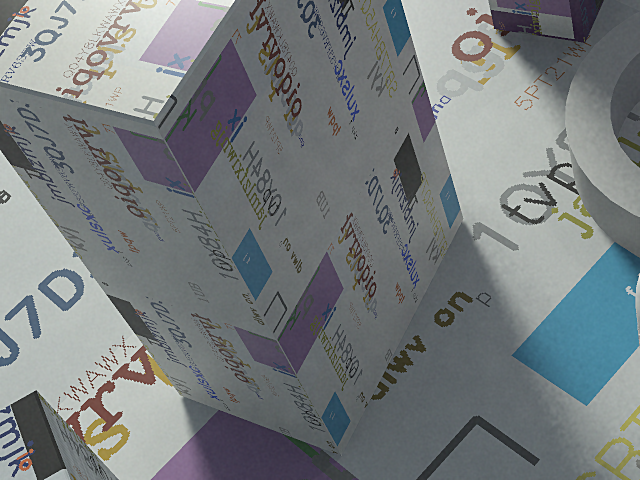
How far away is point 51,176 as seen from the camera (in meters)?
0.321

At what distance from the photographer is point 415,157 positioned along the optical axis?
392 mm

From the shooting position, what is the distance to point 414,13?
1.659 ft

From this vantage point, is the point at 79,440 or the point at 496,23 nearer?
the point at 79,440

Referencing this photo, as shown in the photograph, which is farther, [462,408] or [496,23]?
[496,23]

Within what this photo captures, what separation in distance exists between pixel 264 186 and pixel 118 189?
0.036 m

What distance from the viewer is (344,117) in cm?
34.4

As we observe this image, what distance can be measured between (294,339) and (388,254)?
55 mm

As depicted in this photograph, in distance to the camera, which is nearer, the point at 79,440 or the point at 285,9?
the point at 285,9

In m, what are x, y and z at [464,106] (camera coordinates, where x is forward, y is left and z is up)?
(0.471, -0.054, 0.050)

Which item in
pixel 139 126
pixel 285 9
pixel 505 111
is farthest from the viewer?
pixel 505 111

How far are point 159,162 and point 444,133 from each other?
20.1cm

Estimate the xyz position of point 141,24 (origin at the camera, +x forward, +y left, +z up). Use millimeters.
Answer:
(289, 41, 50)

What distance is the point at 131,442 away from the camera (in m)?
0.424

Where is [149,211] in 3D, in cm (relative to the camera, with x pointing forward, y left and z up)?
(31.0, 4.2, 0.7)

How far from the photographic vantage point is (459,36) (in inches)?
19.37

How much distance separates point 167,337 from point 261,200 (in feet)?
0.278

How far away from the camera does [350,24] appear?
33.4cm

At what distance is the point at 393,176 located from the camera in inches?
15.01

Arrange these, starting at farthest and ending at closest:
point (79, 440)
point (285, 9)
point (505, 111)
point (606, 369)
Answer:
1. point (505, 111)
2. point (606, 369)
3. point (79, 440)
4. point (285, 9)

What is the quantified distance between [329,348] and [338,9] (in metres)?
0.103

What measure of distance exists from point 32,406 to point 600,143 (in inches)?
7.92

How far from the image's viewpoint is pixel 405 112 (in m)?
0.377
